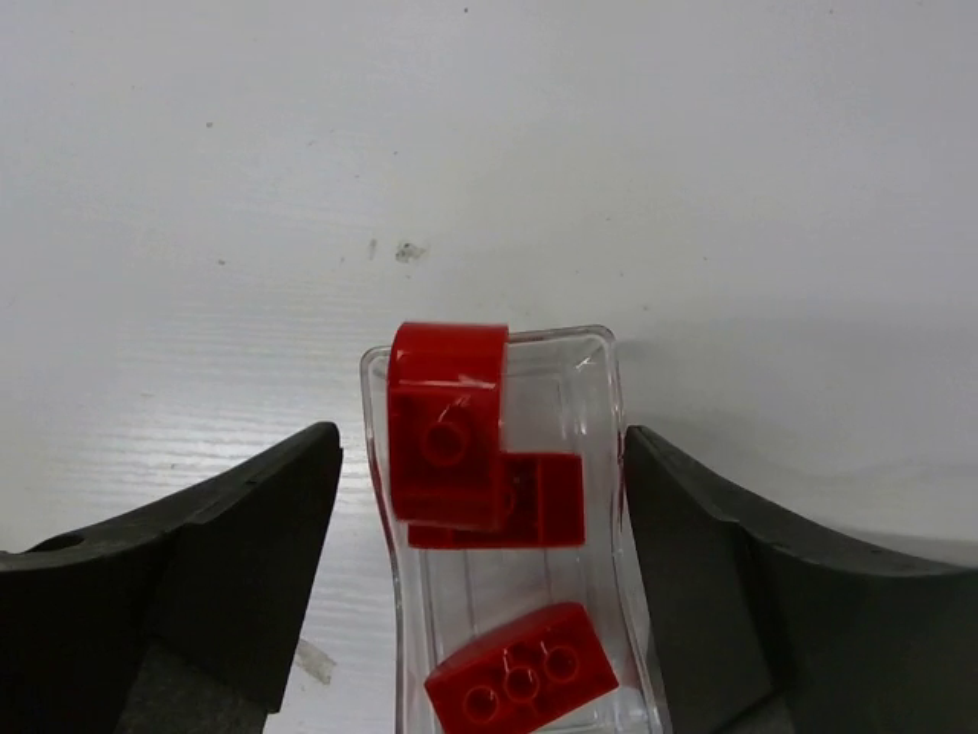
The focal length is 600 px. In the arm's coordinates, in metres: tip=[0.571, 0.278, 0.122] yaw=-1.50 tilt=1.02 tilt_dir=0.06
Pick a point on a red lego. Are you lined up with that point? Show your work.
Red lego: pixel (531, 672)
Where the gripper would land, going straight down: (487, 445)
Error right in the image: about 0.016 m
Error up in the image: about -0.079 m
Image right, in the arm's axes = (cos(yaw), sin(yaw)) = (cos(-1.50), sin(-1.50)) = (0.071, -0.997)
Image up, in the arm's axes = (-sin(yaw), cos(yaw)) = (0.997, 0.071)
Move = error right * image right + error up * image up = 0.016 * (0.071, -0.997) + (-0.079) * (0.997, 0.071) = (-0.078, -0.022) m
New position = tip + move = (0.571, 0.278) + (-0.078, -0.022) = (0.493, 0.256) m
Length of the move = sqrt((-0.078)^2 + (-0.022)^2) = 0.081 m
Lined up (within 0.02 m)? 0.081 >= 0.02, so no
